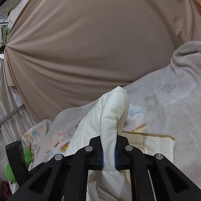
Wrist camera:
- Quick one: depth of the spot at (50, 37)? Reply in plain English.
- Maybe 44.6cm.
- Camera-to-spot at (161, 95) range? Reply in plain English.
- The depth is 30.7cm.
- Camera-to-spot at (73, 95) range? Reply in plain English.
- About 67.9cm from the camera.
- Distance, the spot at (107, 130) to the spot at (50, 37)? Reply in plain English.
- They're about 62.4cm apart.
